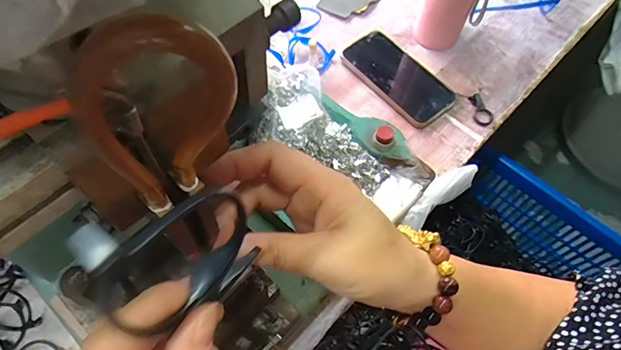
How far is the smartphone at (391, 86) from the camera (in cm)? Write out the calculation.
Edges: (356, 40), (442, 115)
Actual size parallel to the image plane ≈ 15.6 cm
Apparent size = √((442 - 356)² + (115 - 40)²) = 114 px
Focal length ≈ 390 px
Depth = focal length × actual size / apparent size = 390 × 15.6 / 114 = 53.4 cm
